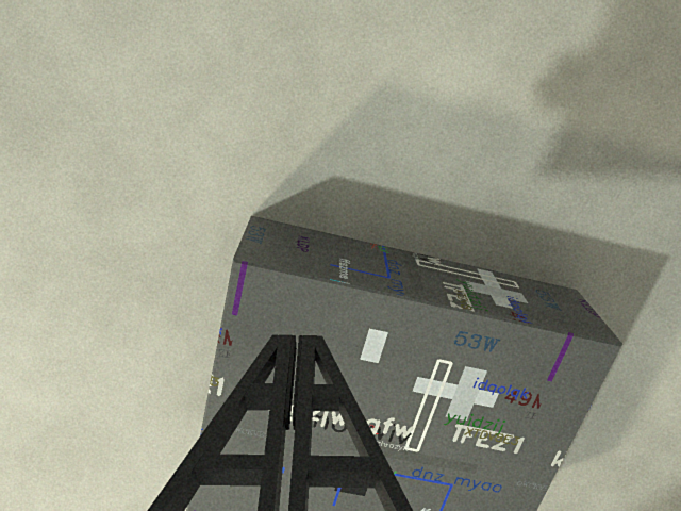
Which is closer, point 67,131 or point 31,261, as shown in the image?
point 67,131

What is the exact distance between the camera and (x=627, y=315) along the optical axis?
24.4 cm

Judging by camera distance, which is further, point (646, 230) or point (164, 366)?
point (164, 366)

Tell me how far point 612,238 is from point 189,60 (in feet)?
0.58

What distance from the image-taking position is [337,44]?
20.0cm

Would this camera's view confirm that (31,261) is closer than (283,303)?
No

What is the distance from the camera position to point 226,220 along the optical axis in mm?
226

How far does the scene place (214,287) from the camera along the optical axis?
23.8cm

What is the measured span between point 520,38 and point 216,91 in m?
0.11

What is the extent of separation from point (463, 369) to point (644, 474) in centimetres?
14.7

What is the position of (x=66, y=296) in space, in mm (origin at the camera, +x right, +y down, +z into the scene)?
(-115, 17, 239)

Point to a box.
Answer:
(415,367)

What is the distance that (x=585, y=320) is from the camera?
0.21 metres

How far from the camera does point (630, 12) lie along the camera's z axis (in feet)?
0.64

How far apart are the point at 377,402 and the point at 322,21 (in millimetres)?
136

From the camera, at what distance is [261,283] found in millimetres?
188

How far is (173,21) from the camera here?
0.20 m

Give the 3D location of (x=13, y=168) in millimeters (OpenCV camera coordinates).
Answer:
(-125, -33, 217)
